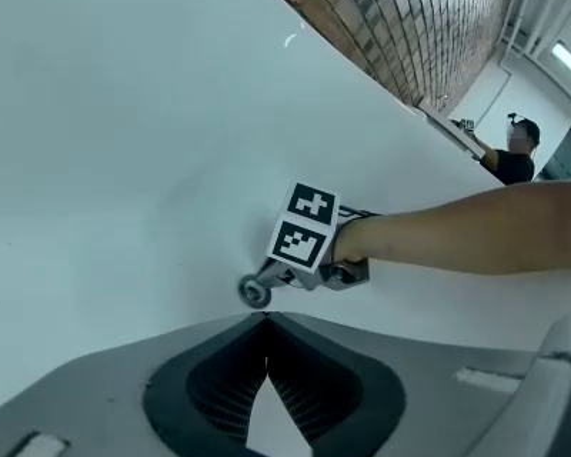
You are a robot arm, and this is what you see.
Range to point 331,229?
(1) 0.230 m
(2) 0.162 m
1
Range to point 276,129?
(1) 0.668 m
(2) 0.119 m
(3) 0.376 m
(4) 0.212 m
3
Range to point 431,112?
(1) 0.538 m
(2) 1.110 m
2
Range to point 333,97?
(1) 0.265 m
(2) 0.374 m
2
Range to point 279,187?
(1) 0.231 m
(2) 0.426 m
2
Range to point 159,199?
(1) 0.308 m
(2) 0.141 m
1
